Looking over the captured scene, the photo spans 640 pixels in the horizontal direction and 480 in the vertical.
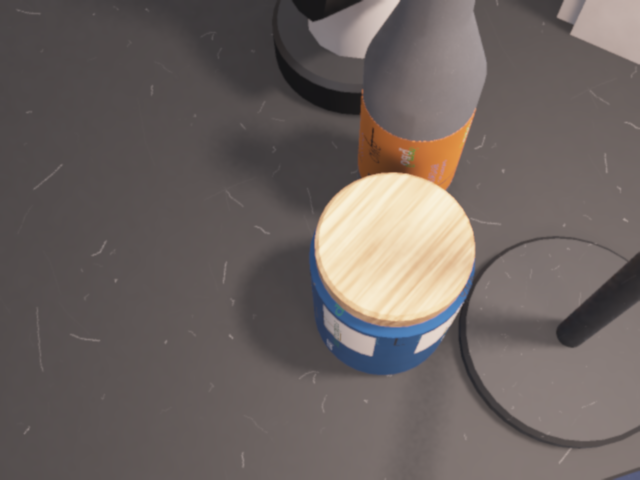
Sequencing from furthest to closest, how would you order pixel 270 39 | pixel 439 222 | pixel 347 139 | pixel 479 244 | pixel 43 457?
pixel 270 39, pixel 347 139, pixel 479 244, pixel 43 457, pixel 439 222

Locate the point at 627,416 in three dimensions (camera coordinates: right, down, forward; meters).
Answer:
(0.175, 0.100, 0.394)

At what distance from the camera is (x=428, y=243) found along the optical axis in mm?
329

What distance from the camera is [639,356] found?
0.41 metres

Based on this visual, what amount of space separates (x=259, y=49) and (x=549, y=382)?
30.7 cm

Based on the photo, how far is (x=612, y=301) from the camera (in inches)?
13.19

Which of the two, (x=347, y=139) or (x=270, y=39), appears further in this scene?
(x=270, y=39)

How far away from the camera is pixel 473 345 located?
0.41 metres

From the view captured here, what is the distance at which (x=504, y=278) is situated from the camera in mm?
428

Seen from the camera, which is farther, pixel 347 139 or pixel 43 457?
pixel 347 139

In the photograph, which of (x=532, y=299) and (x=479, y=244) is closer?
(x=532, y=299)

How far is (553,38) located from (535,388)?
0.26 meters

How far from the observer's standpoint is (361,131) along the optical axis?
38.7cm

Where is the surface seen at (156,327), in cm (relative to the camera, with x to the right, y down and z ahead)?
(-10.2, 5.5, 43.5)

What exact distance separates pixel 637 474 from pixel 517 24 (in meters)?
1.04

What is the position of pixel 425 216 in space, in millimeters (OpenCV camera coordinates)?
(51, -11, 335)

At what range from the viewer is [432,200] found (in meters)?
0.34

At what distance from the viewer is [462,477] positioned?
39.7cm

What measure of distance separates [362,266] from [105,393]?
0.19m

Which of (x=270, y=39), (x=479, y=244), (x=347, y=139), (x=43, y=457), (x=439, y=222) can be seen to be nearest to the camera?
(x=439, y=222)

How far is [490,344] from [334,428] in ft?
0.34

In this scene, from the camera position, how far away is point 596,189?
46.5 cm

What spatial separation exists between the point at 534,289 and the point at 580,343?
42 mm
